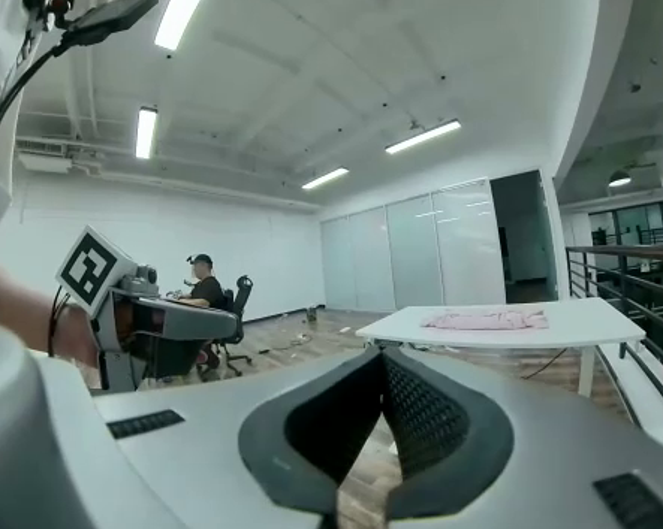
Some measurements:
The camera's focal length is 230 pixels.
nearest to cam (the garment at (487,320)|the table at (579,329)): The table
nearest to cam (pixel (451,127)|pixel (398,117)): Pixel (451,127)
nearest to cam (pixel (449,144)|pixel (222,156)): Pixel (449,144)
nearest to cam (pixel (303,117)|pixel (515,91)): Pixel (515,91)
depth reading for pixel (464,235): 318 centimeters
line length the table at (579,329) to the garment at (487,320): 35 centimeters
